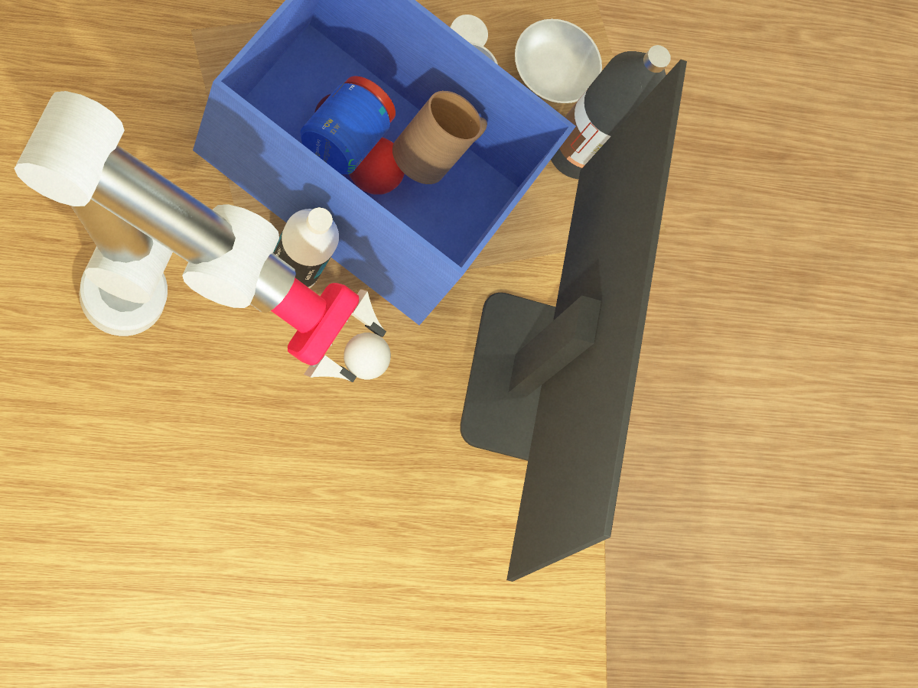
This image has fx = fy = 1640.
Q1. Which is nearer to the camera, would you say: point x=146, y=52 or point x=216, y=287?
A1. When point x=146, y=52 and point x=216, y=287 are compared by distance to the camera, the closer is point x=216, y=287.

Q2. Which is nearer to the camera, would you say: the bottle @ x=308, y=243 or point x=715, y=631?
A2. When the bottle @ x=308, y=243 and point x=715, y=631 are compared by distance to the camera, the closer is the bottle @ x=308, y=243.

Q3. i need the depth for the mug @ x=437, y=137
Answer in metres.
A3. The mug @ x=437, y=137 lies at roughly 2.10 meters from the camera.

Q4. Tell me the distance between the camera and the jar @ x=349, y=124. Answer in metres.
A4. The jar @ x=349, y=124 has a depth from the camera of 2.08 meters.

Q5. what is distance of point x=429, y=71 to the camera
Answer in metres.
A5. The photo places point x=429, y=71 at a depth of 2.18 meters.

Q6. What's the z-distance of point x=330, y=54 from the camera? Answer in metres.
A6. The camera is separated from point x=330, y=54 by 2.26 meters.

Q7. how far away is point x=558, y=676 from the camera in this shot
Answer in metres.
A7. Point x=558, y=676 lies at roughly 2.12 meters from the camera.

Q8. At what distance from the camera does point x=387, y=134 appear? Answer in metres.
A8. The z-distance from the camera to point x=387, y=134 is 2.25 meters.

